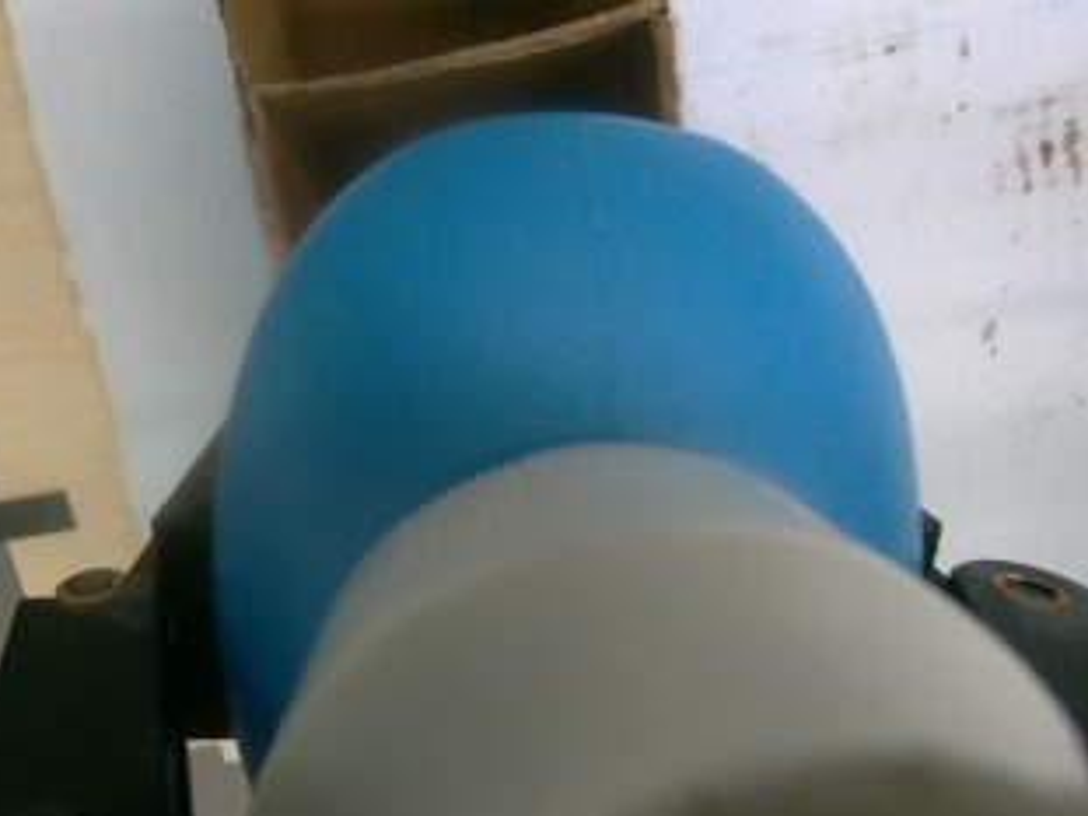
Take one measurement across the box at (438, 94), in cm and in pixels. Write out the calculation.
Actual size ~ 9.9 cm
Edges: (247, 132), (673, 48)
Size in the image = sqrt((673 - 247)**2 + (132 - 48)**2) = 434 px
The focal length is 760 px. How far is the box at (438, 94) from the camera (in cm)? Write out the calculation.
Distance from the camera = focal length * actual size / size in the image = 760 * 9.9 / 434 = 17.3 cm
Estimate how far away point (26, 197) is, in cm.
34.9
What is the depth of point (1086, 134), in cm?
33.2
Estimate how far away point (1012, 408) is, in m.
0.36
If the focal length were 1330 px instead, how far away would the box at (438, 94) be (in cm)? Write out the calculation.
Distance from the camera = focal length * actual size / size in the image = 1330 * 9.9 / 434 = 30.3 cm
